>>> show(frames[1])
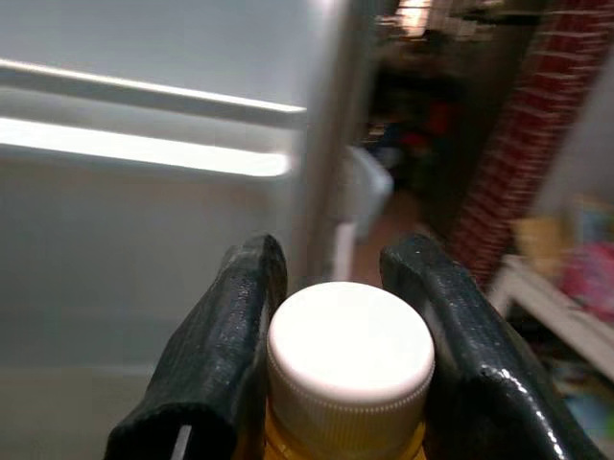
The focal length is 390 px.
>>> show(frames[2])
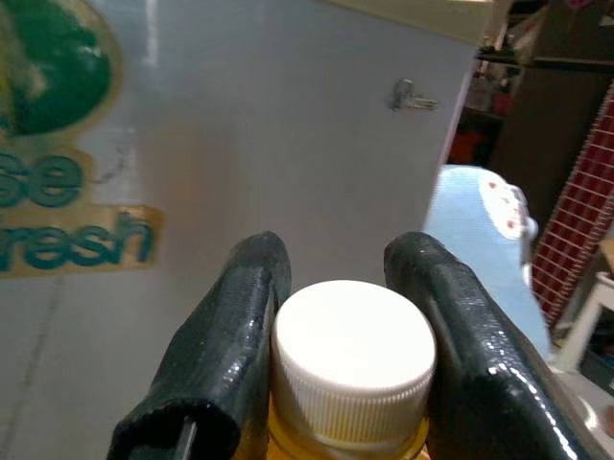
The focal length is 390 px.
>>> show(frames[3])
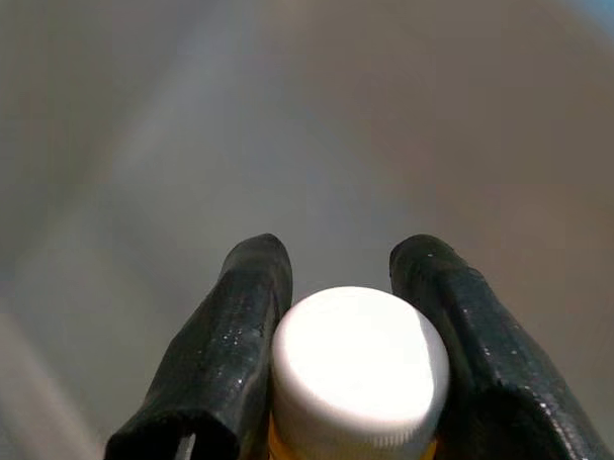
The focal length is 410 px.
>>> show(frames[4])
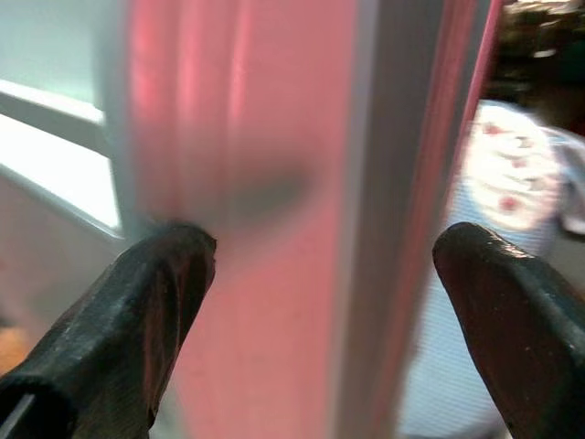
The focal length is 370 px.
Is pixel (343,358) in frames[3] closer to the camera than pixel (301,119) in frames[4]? yes
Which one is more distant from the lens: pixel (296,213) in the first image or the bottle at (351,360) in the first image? pixel (296,213) in the first image
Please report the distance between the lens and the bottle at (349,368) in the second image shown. 6.0 centimeters
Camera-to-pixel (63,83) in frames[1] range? 24.5 centimeters
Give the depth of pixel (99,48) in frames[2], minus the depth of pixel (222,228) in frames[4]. 8.5 centimeters
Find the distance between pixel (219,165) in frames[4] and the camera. 10.3 centimeters
